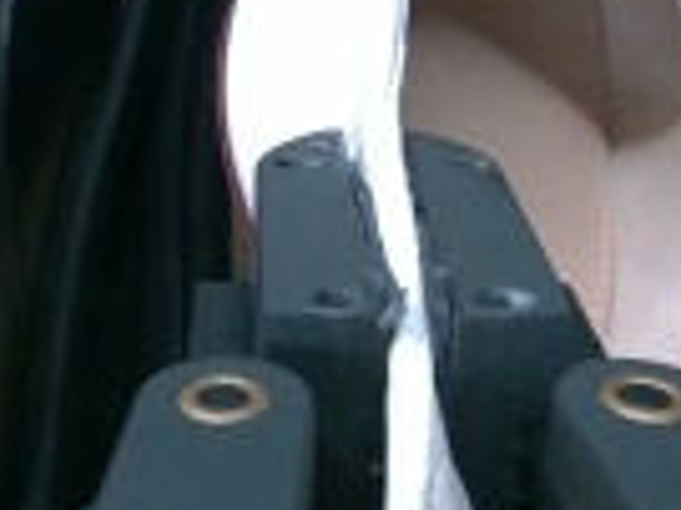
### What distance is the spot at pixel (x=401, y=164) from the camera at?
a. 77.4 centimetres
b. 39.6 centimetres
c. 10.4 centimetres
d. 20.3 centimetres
c

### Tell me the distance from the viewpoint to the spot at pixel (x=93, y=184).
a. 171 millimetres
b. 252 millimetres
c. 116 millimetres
b

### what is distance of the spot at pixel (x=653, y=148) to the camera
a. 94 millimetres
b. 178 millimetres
b

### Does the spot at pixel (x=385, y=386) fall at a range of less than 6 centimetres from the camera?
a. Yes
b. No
b

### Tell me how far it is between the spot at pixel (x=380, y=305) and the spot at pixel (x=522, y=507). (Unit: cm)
1.8 centimetres

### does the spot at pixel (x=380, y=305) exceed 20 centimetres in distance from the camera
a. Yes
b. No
b

